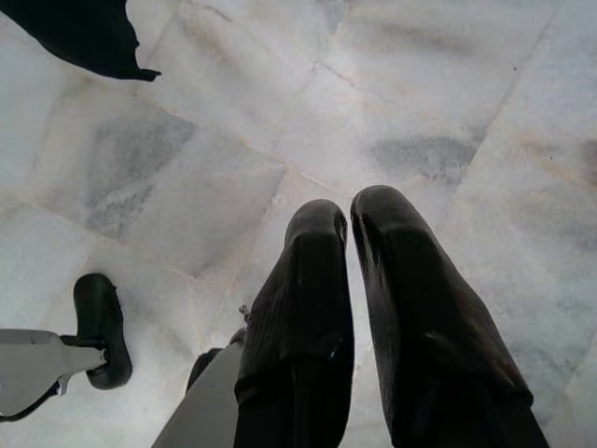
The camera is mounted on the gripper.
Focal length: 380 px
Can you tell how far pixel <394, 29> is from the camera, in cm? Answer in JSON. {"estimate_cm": 65.6}
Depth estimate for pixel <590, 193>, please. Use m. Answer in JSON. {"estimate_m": 0.644}
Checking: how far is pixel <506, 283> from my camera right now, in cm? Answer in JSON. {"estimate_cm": 63.2}
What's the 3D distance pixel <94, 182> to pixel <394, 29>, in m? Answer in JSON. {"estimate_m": 0.590}
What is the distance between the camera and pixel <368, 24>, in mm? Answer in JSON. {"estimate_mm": 656}
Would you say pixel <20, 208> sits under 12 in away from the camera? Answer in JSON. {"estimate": false}
